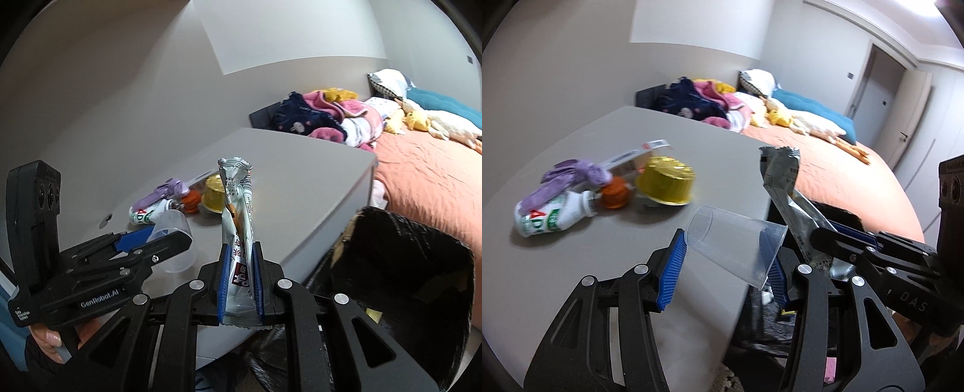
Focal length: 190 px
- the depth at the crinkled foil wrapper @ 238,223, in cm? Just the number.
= 13.3
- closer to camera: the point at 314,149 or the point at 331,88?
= point at 314,149
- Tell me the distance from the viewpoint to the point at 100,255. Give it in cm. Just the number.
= 13.4
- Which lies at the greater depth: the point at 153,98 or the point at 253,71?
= point at 253,71
